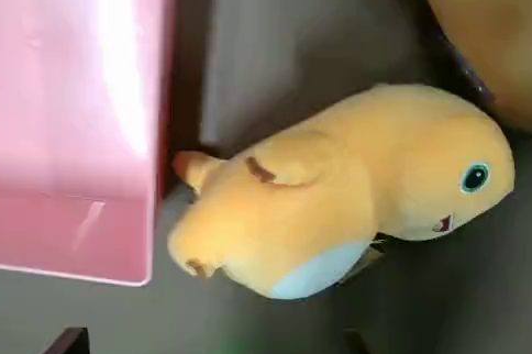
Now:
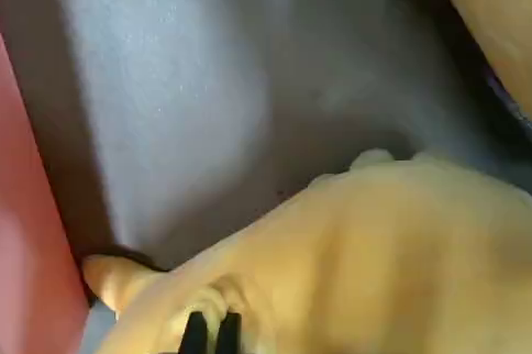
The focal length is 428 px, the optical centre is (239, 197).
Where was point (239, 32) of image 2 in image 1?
[306, 6]
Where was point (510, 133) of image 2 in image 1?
[444, 81]
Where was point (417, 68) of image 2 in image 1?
[396, 37]
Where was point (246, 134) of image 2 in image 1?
[299, 69]
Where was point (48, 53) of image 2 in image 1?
[197, 6]
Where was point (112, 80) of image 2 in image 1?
[229, 27]
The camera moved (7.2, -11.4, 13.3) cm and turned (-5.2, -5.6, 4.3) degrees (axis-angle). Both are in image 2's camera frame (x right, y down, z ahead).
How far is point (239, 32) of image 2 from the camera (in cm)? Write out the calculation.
In image 1: (306, 6)
Lens distortion: small
With the camera's turn undone = (306, 6) rotated by (5.2, 5.6, -4.3) degrees = (337, -54)
Shift in x = 337 - 239 = 98 px
Pixels from centre = 337 - 239 = 98 px
Depth = (focal length × move right - pixels from centre × move ahead) / shift = (428 × 7.2 - 98 × 13.3) / 98 = (3081.6 - 1303.4) / 98 = 1778.2 / 98 = 18.1 cm
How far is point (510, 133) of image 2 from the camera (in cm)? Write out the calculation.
In image 1: (444, 81)
Lens distortion: small
With the camera's turn undone = (444, 81) rotated by (5.2, 5.6, -4.3) degrees = (494, 12)
Shift in y = 12 - 133 = -121 px
Pixels from centre = 12 - 197 = -185 px
Depth = (focal length × move down - pixels from centre × move ahead) / shift = (428 × (-11.4) - (-185) × 13.3) / (-121) = (-4879.2 - (-2460.5)) / (-121) = -2418.7 / (-121) = 20.0 cm
